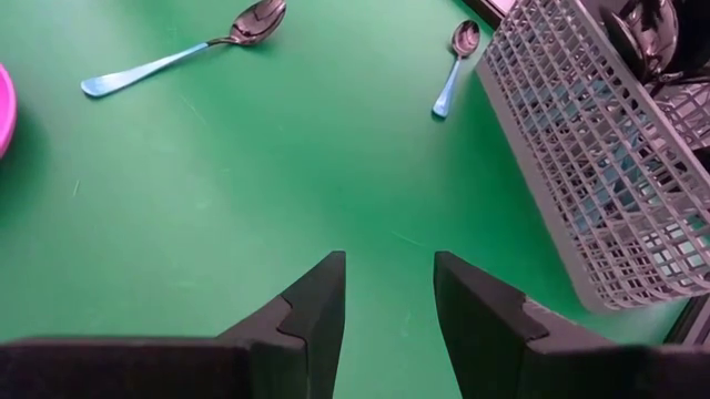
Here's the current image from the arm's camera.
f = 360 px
- From the fingertips, how would one move along the gripper's axes to arrive at the spoon near 257,21, in cm?
- 11.0 cm to the left, 9.9 cm up, 30.0 cm forward
- pointing at the pink plate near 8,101: required horizontal and vertical move
Report lengths in cm.
- 25.1 cm to the left, 3.4 cm up
- Along the viewing direction, how far away is the pink plate, in cm?
- 24.6 cm
